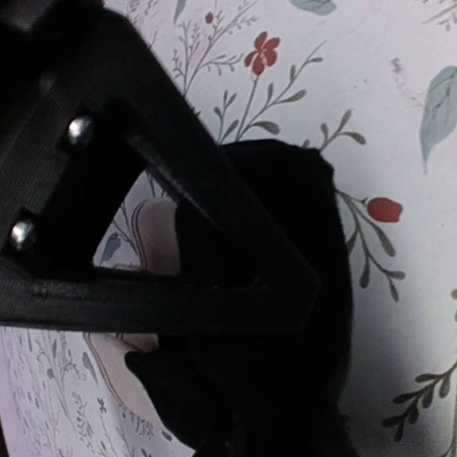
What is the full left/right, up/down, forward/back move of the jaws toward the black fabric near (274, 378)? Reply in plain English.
The fingertips need to go 1 millimeter to the left, 16 millimeters up and 6 millimeters back.

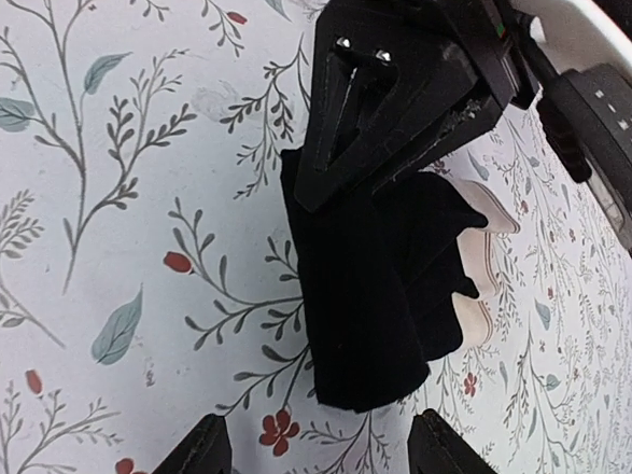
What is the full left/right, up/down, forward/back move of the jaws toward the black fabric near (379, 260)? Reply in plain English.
The fingertips need to go 22 millimeters to the right, 25 millimeters up and 54 millimeters forward.

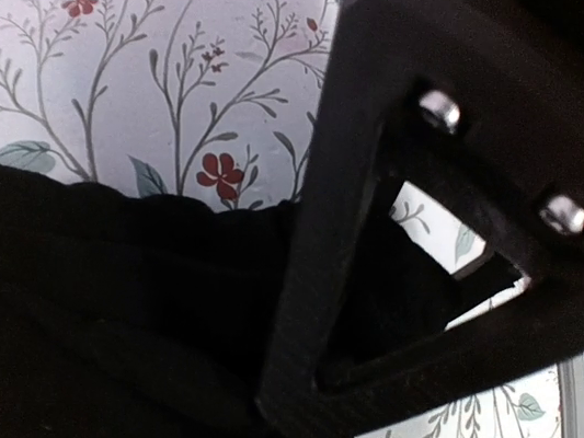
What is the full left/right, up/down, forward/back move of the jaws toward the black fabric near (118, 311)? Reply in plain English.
The fingertips need to go 48 millimeters to the left, 36 millimeters up and 4 millimeters forward.

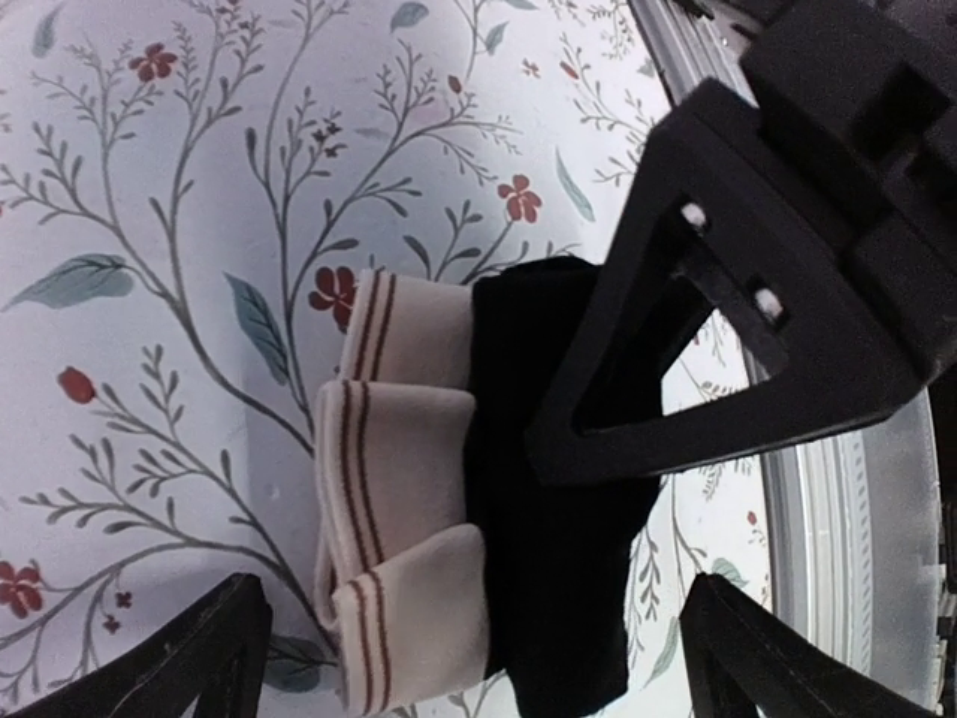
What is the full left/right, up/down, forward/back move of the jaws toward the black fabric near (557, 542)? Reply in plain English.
The fingertips need to go 18 millimeters to the right, 3 millimeters up and 16 millimeters forward.

